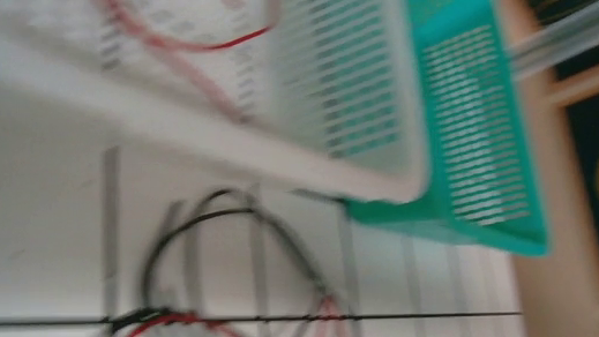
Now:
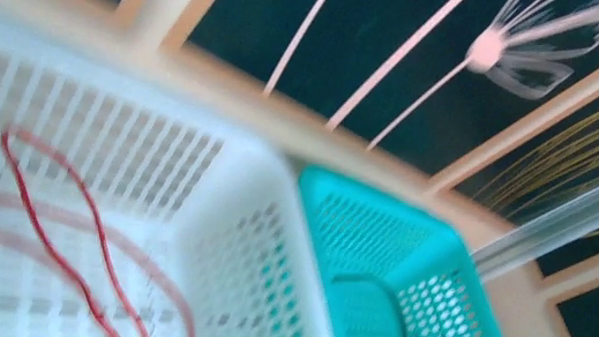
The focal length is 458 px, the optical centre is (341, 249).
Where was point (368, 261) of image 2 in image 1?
[408, 3]
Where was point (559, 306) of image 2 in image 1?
[567, 109]
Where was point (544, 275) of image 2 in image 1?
[558, 78]
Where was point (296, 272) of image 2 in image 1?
out of view
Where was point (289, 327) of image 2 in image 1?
out of view
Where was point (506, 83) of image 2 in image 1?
out of view
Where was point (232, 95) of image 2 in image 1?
out of view
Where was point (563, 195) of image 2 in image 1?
out of view
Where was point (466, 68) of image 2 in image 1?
out of view
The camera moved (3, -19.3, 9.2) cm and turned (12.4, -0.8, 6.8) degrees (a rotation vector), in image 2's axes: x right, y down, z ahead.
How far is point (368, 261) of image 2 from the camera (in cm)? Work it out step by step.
In image 1: (408, 3)
Lens distortion: small
Corrected for the turn = (408, 3) rotated by (-12.4, 0.8, -6.8) degrees = (387, 113)
Parallax in y = 113 - 261 = -148 px
Pixels from centre = 113 - 249 = -136 px
Depth = (focal length * move down - pixels from centre * move ahead) / parallax = (458 * (-19.3) - (-136) * 9.2) / (-148) = (-8839.4 - (-1251.2)) / (-148) = -7588.2 / (-148) = 51.3 cm
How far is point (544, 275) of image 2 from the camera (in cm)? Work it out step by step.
In image 1: (558, 78)
Lens distortion: small
Corrected for the turn = (558, 78) rotated by (-12.4, 0.8, -6.8) degrees = (538, 160)
Parallax in y = 160 - 275 = -115 px
Pixels from centre = 160 - 249 = -89 px
Depth = (focal length * move down - pixels from centre * move ahead) / parallax = (458 * (-19.3) - (-89) * 9.2) / (-115) = (-8839.4 - (-818.8)) / (-115) = -8020.6 / (-115) = 69.7 cm
